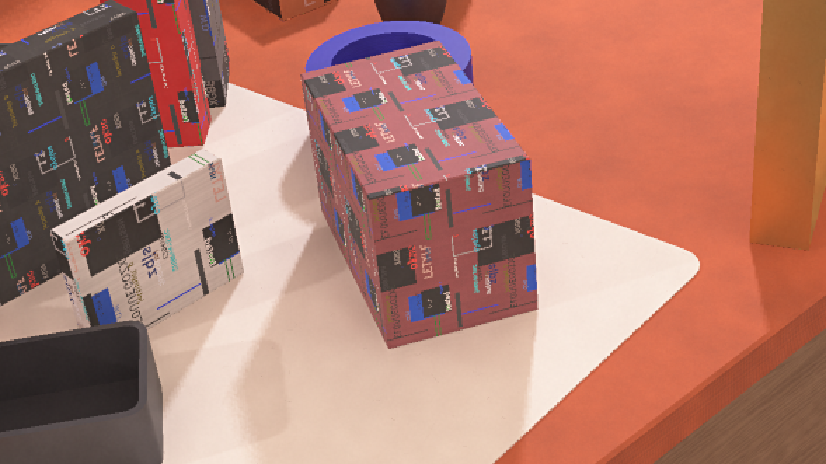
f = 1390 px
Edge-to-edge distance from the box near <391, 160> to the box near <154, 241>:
59 millimeters
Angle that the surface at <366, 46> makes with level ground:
90°
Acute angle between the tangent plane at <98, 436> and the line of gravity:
0°
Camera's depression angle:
35°
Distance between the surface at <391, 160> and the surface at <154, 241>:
145 millimeters
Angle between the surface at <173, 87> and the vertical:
0°
